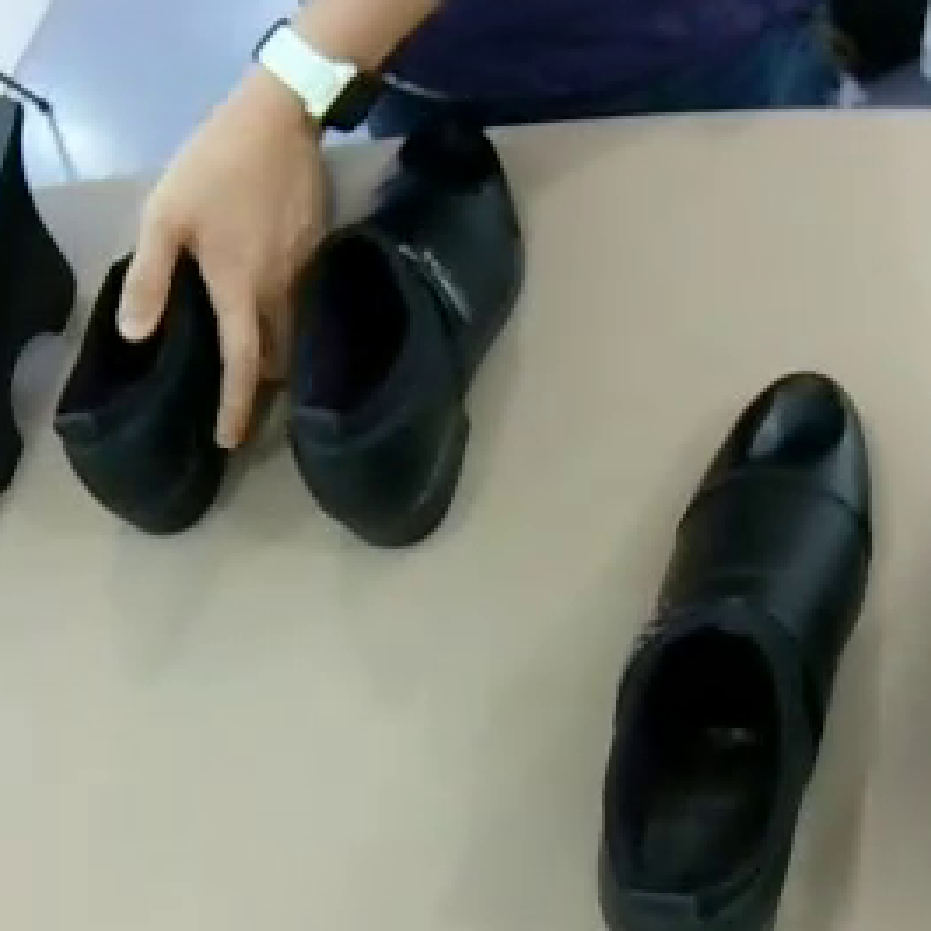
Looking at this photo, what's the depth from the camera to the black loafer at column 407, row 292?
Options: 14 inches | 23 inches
23 inches
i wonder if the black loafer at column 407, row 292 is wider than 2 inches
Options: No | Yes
Yes
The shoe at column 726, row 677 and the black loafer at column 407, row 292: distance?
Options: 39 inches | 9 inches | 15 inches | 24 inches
9 inches
